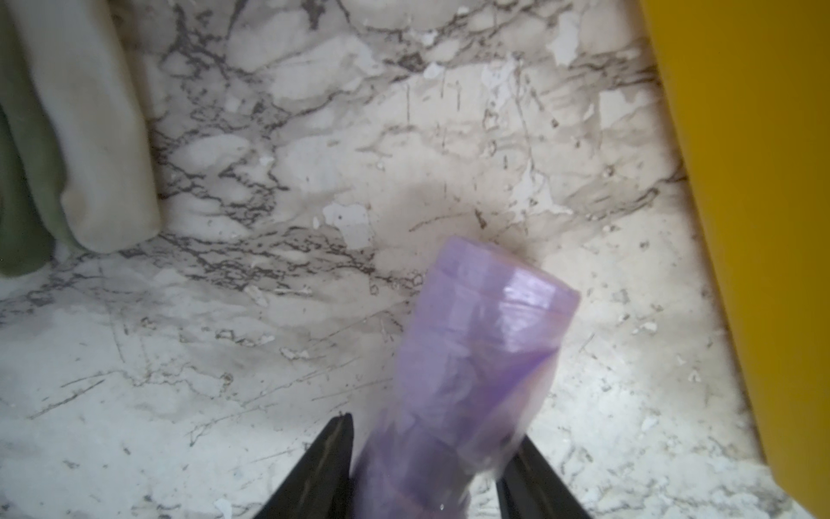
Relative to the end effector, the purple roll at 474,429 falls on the right.
